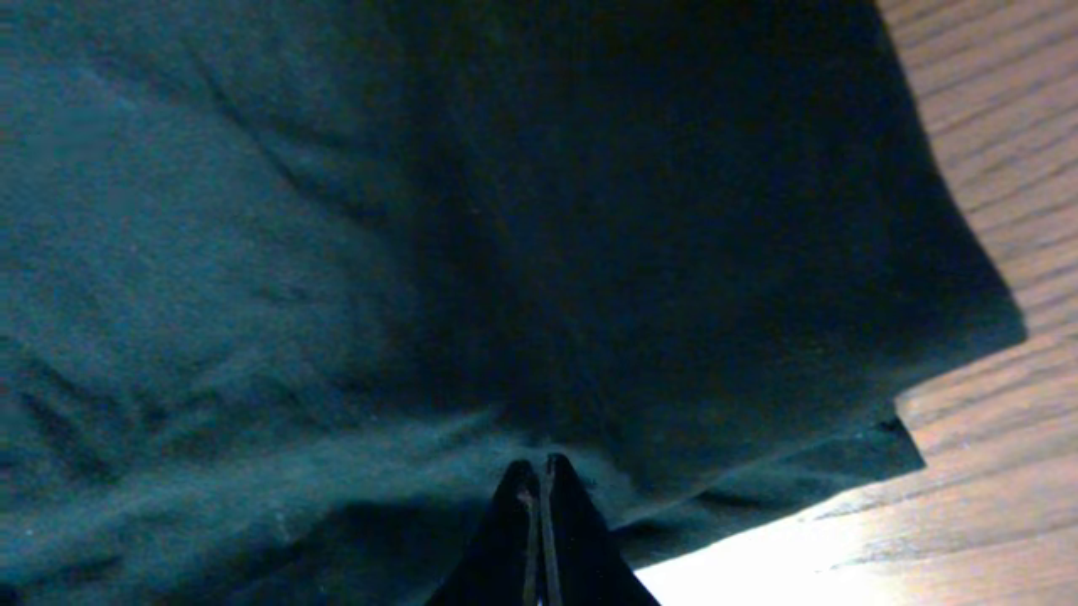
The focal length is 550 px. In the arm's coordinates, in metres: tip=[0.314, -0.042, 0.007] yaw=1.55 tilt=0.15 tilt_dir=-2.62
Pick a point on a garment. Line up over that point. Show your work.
Garment: pixel (428, 241)
Spot straight below the gripper: (539, 448)
Offset right in the image ≈ -0.021 m
Offset up in the image ≈ 0.042 m
Image right, in the arm's axes = (cos(yaw), sin(yaw)) = (cos(1.55), sin(1.55)) = (0.021, 1.000)
Image up, in the arm's axes = (-sin(yaw), cos(yaw)) = (-1.000, 0.021)
Move = offset right × image right + offset up × image up = -0.021 × (0.021, 1.000) + 0.042 × (-1.000, 0.021) = (-0.042, -0.020) m
Target = tip + move = (0.314, -0.042) + (-0.042, -0.020) = (0.272, -0.062) m
Length of the move = √((-0.042)² + (-0.020)²) = 0.047 m
Lined up before the move (within 0.02 m)? 0.047 ≥ 0.02, so no
